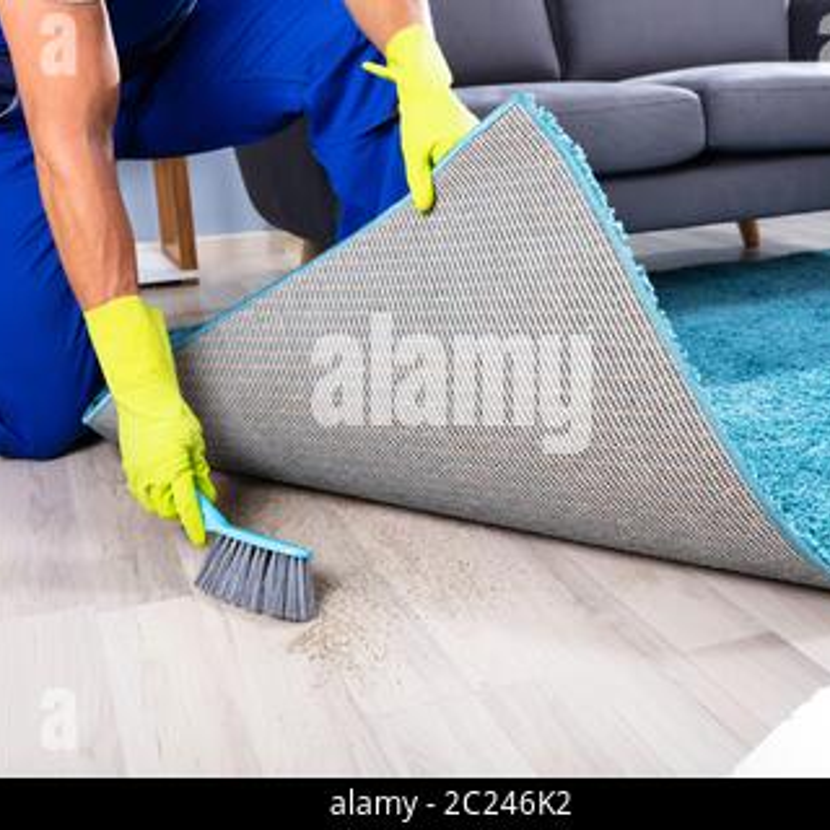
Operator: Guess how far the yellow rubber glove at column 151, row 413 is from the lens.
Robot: 1.925 m
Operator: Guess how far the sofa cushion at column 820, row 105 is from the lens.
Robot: 2.960 m
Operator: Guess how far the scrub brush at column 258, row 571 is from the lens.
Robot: 1.797 m
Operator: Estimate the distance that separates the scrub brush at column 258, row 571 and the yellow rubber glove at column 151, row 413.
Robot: 0.245 m
